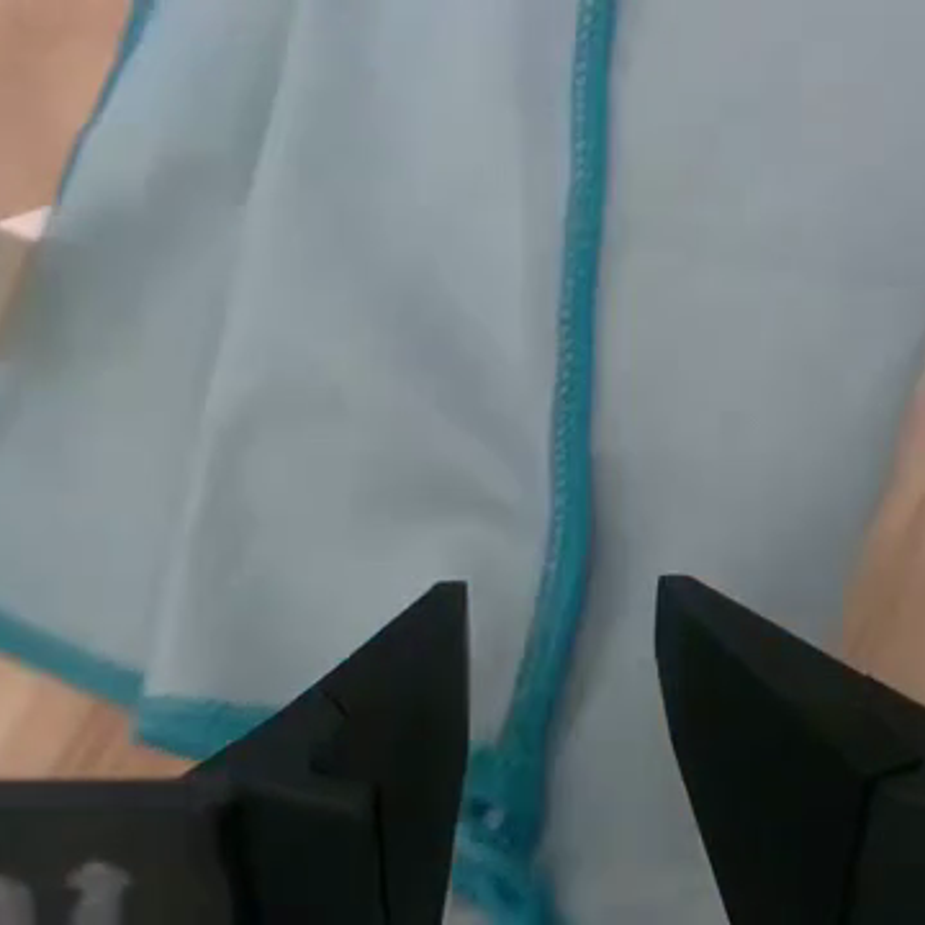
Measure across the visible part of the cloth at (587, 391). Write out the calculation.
Actual size ≈ 15.9 cm
Endpoints: (65, 186), (871, 503)
Size in the image = √((871 − 65)² + (503 − 186)²) = 866 px
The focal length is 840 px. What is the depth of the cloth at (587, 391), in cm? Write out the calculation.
Depth = focal length × actual size / size in the image = 840 × 15.9 / 866 = 15.4 cm
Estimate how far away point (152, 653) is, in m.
0.15
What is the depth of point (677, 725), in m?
0.10
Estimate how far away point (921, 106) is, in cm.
13.2
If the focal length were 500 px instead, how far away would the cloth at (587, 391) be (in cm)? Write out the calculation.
Depth = focal length × actual size / size in the image = 500 × 15.9 / 866 = 9.2 cm
